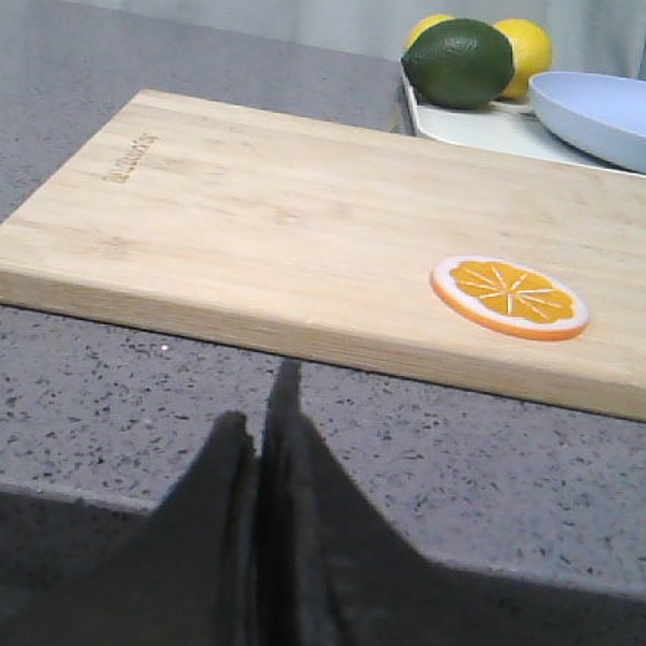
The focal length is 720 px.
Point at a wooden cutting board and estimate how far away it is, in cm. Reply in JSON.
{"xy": [209, 220], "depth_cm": 30.0}
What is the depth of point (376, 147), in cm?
42.0
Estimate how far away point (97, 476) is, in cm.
19.1
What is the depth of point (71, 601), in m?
0.065
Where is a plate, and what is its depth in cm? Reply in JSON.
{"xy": [630, 115], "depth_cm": 62.7}
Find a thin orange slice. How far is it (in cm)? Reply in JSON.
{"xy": [507, 297], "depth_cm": 27.1}
